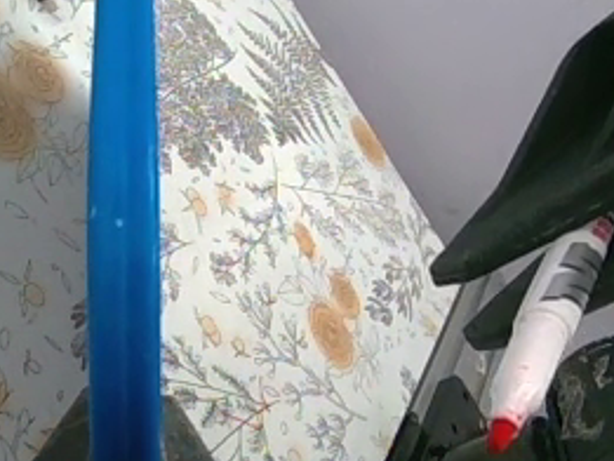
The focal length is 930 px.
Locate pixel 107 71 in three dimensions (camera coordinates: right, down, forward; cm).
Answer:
(-1.9, -1.5, 8.6)

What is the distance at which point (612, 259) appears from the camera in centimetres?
19.6

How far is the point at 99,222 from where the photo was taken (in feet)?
0.273

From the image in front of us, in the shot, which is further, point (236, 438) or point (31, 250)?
point (236, 438)

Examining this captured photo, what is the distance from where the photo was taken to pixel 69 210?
350 mm

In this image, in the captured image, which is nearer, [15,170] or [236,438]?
[15,170]

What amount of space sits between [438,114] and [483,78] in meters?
0.040

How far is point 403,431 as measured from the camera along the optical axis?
0.502 metres

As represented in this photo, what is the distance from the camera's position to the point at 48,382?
29.6cm

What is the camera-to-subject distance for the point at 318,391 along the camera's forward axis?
447 millimetres

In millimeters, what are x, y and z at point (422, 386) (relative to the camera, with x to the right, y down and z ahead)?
(65, 91, 546)

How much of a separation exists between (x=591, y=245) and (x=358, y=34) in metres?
0.548

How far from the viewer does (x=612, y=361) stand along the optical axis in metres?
0.447

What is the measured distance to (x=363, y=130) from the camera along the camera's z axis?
2.199 feet

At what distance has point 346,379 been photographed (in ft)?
1.562

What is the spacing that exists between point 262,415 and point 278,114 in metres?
0.222

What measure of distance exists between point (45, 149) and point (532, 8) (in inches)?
17.02

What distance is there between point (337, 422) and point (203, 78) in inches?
7.64

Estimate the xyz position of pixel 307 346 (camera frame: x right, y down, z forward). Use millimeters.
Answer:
(-1, 57, 458)

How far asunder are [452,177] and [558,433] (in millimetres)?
312
